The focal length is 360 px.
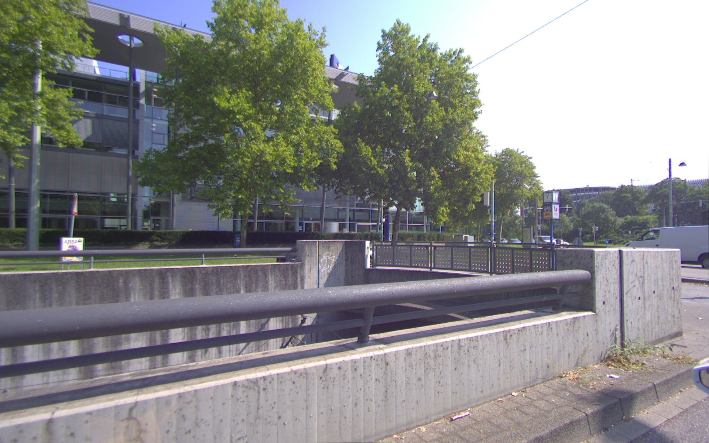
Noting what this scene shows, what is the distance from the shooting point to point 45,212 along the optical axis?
113ft

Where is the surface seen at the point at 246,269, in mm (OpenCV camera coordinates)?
(-2923, 1151, 9570)

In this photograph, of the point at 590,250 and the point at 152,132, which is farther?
the point at 152,132

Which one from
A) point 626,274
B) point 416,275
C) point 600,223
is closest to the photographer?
point 416,275

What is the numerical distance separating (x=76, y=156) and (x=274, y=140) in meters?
27.8

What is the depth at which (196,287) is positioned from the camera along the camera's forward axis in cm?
897

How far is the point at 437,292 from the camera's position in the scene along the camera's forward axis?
9.81 meters

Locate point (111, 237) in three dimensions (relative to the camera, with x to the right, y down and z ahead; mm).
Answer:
(-17806, 935, 26359)

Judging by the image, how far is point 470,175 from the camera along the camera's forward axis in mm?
27515

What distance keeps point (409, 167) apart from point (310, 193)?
2620 cm

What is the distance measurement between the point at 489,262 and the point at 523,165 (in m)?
51.8

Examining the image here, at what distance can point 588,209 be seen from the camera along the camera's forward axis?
73.1 meters

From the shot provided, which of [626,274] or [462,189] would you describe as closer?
[626,274]

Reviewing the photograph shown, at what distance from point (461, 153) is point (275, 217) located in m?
27.2

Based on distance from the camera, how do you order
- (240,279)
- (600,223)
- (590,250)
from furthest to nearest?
(600,223) > (240,279) > (590,250)

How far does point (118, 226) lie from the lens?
27179 mm

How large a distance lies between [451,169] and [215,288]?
2057 centimetres

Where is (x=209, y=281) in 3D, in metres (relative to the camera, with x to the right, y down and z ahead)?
(-3.69, 1.37, 9.11)

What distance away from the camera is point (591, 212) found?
72209 mm

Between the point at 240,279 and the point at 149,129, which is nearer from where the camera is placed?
the point at 240,279

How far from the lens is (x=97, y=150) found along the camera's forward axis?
36408 mm

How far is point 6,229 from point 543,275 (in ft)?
102

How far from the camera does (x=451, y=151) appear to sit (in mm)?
26509
